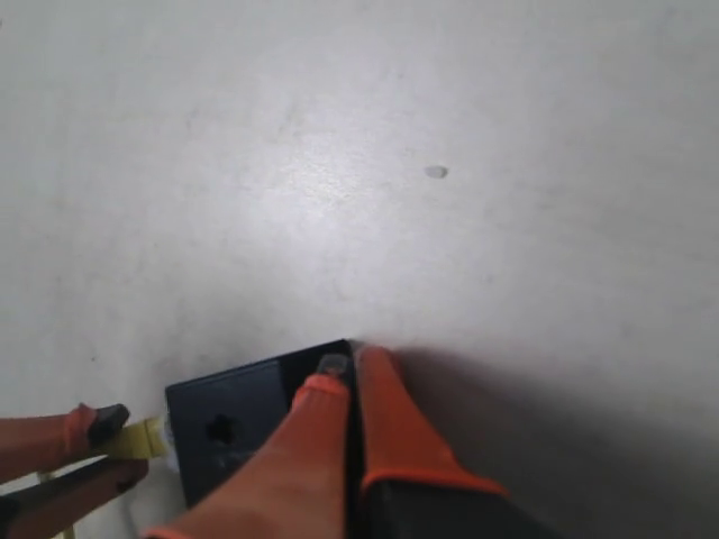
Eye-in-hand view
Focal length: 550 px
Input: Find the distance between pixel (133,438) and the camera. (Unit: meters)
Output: Depth: 0.183 meters.
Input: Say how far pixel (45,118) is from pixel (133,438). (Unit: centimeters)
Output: Approximately 16.3 centimeters.
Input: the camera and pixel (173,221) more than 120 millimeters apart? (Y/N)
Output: Y
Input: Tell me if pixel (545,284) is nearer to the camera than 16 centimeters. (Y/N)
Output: Y
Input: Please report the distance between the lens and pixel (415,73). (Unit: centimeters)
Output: Close to 12.2 centimeters.
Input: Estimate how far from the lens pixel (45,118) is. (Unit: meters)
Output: The depth is 0.261 meters.
